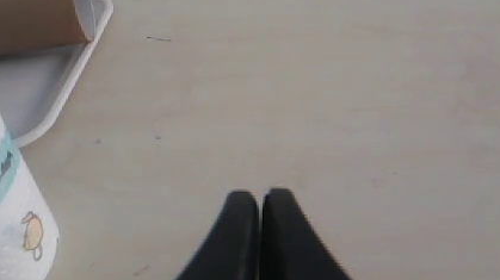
The range from the camera to the tray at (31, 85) is 42.9 cm.
To line up with the tray, the gripper must shift left.
